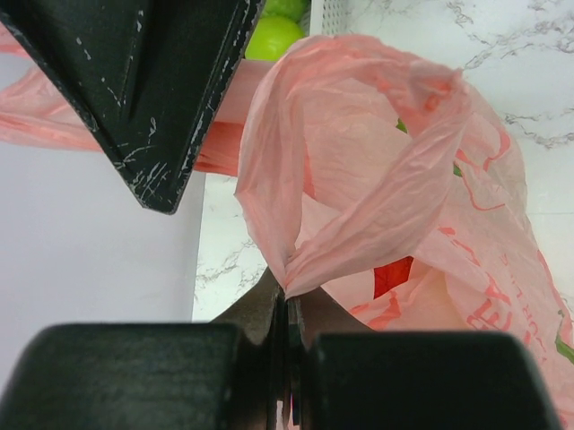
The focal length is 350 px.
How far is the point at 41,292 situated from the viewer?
1.452 ft

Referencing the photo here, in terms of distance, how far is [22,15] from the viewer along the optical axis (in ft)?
0.275

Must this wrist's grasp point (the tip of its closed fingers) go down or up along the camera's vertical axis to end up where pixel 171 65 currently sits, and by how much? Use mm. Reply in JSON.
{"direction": "up", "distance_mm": 60}

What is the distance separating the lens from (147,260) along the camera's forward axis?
0.549 m

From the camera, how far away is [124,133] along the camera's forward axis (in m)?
0.106

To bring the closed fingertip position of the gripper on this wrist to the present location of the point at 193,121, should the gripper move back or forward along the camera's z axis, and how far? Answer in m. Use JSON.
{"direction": "back", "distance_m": 0.044}

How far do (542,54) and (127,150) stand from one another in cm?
34.6

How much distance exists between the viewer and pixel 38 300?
0.439 meters

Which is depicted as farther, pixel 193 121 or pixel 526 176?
pixel 526 176

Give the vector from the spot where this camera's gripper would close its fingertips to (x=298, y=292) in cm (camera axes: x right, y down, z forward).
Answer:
(0.3, 0.3, -5.2)

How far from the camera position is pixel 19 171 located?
42.6 cm

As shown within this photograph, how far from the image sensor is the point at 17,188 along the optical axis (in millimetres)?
425

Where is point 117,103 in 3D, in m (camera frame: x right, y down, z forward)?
(-0.050, -0.033, 0.100)

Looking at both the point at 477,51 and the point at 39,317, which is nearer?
the point at 477,51

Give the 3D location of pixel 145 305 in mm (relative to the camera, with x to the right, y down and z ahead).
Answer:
(-229, 140, 546)

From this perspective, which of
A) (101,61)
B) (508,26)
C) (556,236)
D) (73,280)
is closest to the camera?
(101,61)

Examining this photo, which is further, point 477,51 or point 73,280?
point 73,280

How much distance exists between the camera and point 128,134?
0.350 ft

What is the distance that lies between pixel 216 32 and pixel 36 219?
46.4cm

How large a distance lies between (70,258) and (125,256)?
7.3cm

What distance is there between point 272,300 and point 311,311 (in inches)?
0.49

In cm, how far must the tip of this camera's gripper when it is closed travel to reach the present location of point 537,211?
24.7

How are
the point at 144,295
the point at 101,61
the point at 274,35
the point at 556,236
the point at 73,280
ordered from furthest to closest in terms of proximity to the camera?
the point at 144,295
the point at 73,280
the point at 274,35
the point at 556,236
the point at 101,61

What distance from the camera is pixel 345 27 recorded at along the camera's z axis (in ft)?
1.448

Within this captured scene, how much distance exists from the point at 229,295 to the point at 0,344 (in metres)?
0.278

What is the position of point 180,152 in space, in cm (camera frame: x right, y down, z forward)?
(-3.5, -2.0, 11.1)

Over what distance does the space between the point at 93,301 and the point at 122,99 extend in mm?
476
